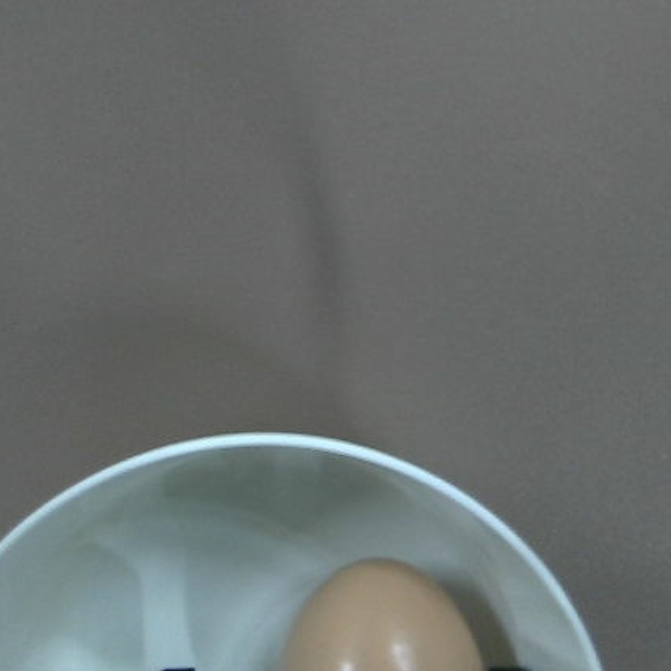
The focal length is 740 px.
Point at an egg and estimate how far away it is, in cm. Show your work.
Location: (379, 620)
Edge pixels: (296, 618), (463, 618)
Size in the image = 463 - 296 = 167 px
Real size: about 3.3 cm
Depth = focal length * real size / size in the image = 740 * 3.3 / 167 = 14.6 cm
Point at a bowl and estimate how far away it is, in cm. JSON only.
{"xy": [182, 558], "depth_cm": 16.3}
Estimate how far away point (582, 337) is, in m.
0.17
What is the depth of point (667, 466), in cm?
17.2
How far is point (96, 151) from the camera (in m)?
0.17
